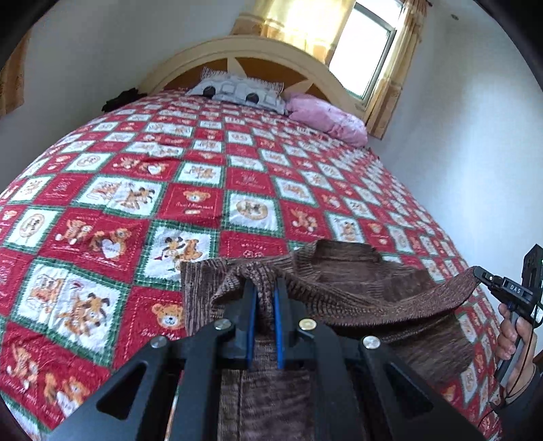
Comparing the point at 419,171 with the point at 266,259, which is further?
the point at 419,171

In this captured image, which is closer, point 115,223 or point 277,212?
point 115,223

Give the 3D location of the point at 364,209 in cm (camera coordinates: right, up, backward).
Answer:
(25.3, 5.3, -48.3)

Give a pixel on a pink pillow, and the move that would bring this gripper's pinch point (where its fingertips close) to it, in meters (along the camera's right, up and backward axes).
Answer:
(325, 117), offset (0.376, 0.740, -0.980)

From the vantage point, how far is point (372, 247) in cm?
31.7

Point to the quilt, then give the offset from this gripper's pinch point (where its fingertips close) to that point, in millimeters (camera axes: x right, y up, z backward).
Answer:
(135, 189), offset (-202, 99, -143)

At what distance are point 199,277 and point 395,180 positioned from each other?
1.14m

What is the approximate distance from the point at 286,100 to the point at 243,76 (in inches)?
14.34

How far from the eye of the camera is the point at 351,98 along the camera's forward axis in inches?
52.23

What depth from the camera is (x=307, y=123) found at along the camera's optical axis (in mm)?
1114

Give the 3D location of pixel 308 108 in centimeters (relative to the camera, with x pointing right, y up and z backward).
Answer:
(27.1, 76.1, -110.8)

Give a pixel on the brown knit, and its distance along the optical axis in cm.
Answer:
(356,288), 24.9 cm

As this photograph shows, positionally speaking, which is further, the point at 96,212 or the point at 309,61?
the point at 309,61

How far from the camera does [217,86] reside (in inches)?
39.54

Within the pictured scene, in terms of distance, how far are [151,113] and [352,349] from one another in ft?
2.73

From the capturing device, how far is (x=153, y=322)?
0.16m

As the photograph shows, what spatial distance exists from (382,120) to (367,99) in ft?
0.75

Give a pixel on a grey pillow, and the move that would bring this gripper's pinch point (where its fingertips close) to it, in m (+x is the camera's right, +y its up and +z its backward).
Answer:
[237, 90], offset (-0.166, 0.878, -0.901)

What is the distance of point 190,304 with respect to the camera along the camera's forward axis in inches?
6.71

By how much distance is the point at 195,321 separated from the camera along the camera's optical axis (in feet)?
0.52

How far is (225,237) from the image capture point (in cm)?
26.4

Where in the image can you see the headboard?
[251,51]
